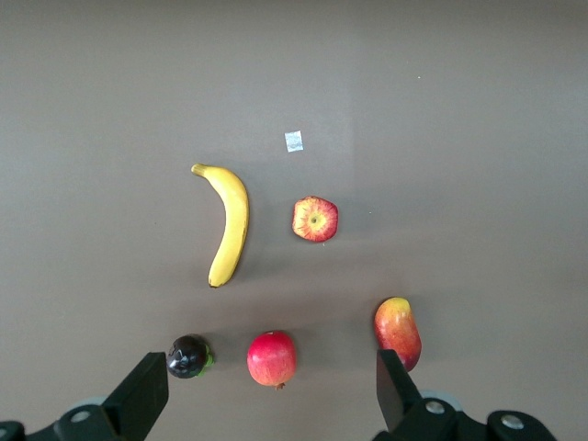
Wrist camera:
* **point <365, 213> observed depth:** 22 inches
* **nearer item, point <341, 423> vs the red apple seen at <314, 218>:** the red apple seen at <314, 218>
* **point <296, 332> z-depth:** 23 inches
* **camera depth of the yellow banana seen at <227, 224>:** 21 inches
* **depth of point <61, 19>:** 21 inches
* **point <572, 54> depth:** 21 inches
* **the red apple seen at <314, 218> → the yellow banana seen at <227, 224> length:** 5 inches
